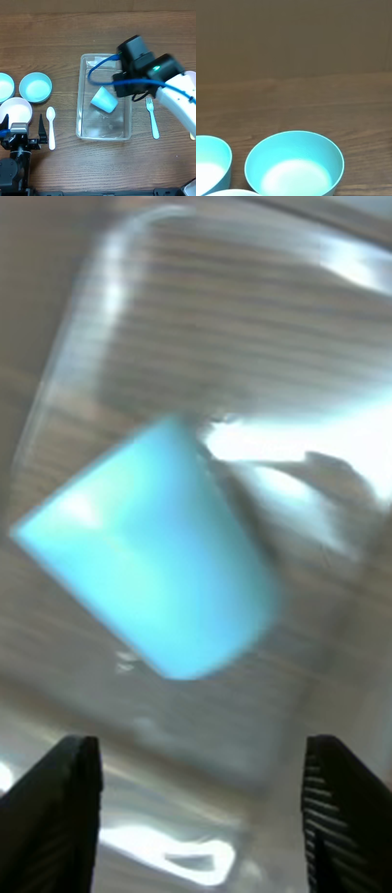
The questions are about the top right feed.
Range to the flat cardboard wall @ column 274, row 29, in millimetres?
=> 557 mm
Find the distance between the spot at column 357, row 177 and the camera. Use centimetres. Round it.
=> 30 cm
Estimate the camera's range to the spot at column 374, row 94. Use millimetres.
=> 504 mm
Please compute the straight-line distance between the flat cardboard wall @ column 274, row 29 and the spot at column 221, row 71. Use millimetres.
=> 182 mm
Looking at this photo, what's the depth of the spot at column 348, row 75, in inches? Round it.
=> 24 in
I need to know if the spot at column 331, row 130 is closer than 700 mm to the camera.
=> Yes
